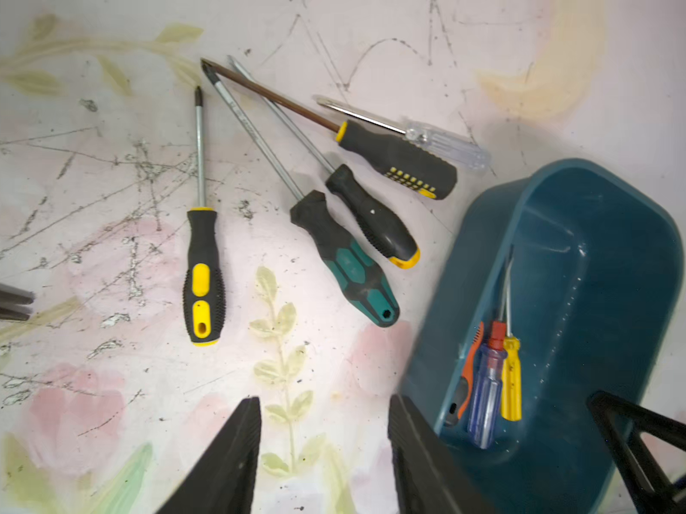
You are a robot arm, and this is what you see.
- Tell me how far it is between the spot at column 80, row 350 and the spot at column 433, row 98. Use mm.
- 305 millimeters
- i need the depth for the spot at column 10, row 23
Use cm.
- 15.4 centimeters
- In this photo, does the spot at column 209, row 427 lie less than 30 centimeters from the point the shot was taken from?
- yep
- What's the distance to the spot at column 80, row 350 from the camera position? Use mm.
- 181 millimeters
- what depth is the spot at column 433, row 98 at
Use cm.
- 23.1 centimeters
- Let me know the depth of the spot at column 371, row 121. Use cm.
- 21.8 centimeters
